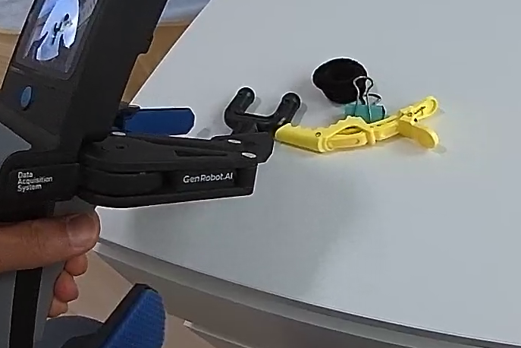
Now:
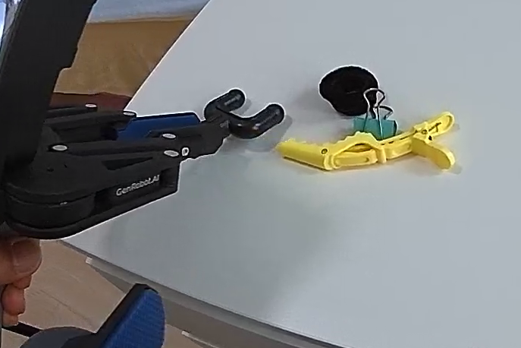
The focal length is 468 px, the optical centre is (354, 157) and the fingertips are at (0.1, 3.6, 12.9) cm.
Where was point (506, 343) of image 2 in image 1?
[498, 306]
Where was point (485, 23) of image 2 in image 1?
[468, 19]
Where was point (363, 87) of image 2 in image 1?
[353, 75]
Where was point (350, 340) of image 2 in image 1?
[346, 307]
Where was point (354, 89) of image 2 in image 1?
[345, 78]
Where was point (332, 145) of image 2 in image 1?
[325, 129]
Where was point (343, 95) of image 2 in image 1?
[334, 84]
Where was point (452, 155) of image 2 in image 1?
[436, 136]
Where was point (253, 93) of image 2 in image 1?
[258, 89]
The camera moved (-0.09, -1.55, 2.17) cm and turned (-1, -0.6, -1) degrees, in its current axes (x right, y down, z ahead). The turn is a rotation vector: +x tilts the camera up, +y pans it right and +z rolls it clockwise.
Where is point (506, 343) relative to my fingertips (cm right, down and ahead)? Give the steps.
Same point in image 1: (498, 306)
Lens distortion: too large to triangulate
Estimated depth ≈ 19.8 cm
Right of the camera ≈ 7.1 cm
Down from the camera ≈ 8.7 cm
From the fingertips = (right, down, depth) - fingertips = (7.1, 8.7, 19.8) - (0.1, 3.6, 12.9) = (7.0, 5.1, 6.9) cm
Would the fingertips close on that exact spot? no
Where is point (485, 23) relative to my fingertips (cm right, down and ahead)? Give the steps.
Same point in image 1: (468, 19)
Lens distortion: too large to triangulate
Estimated depth ≈ 33.6 cm
Right of the camera ≈ 9.9 cm
Down from the camera ≈ -10.1 cm
From the fingertips = (right, down, depth) - fingertips = (9.9, -10.1, 33.6) - (0.1, 3.6, 12.9) = (9.8, -13.7, 20.7) cm
Would the fingertips close on that exact spot? no
